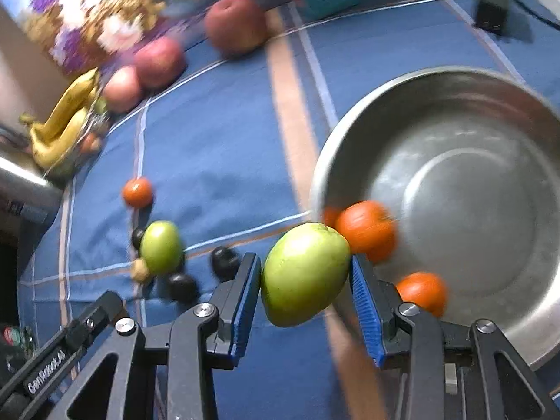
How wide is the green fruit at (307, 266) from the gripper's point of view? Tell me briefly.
Looks like 35mm.

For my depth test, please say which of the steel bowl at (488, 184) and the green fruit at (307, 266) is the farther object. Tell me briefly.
The steel bowl is more distant.

